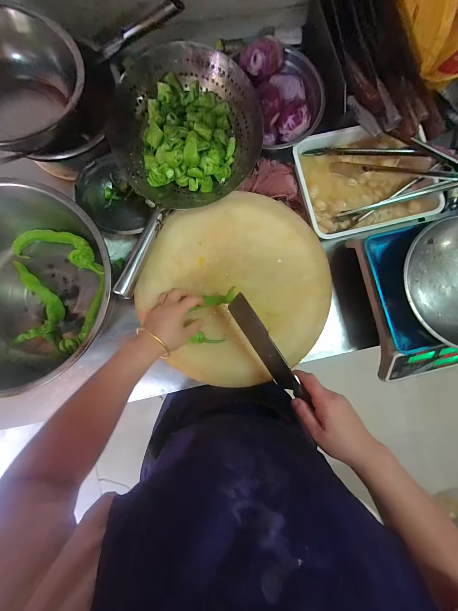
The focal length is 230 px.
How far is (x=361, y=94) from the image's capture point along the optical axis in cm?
48.0

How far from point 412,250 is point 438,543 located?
0.415 meters

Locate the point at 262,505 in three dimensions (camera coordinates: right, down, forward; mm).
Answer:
(31, 184, 213)

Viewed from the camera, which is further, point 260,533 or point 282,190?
point 282,190

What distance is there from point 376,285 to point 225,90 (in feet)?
1.627

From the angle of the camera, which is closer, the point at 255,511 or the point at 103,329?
the point at 255,511

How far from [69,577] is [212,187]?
0.557 m

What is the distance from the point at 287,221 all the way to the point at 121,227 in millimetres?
372

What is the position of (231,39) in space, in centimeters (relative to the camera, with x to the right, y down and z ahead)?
(0.6, -62.0, 53.7)

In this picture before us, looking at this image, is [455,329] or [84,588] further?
[455,329]

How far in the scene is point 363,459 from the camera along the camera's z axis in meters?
0.302

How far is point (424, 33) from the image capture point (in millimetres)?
454

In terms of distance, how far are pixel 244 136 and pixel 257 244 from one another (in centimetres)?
21.9

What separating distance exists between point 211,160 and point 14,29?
0.359m

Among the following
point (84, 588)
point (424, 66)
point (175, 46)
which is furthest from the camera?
point (424, 66)

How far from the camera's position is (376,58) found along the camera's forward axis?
0.487 metres

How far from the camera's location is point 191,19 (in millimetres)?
510

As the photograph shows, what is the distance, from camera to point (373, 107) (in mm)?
468

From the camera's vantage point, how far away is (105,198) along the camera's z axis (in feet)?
1.731

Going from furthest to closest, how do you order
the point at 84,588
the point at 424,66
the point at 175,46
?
the point at 424,66
the point at 175,46
the point at 84,588

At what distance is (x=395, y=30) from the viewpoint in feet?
1.572

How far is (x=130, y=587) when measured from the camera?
16.4 cm

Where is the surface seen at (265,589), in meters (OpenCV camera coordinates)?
(0.026, 0.197, 0.160)
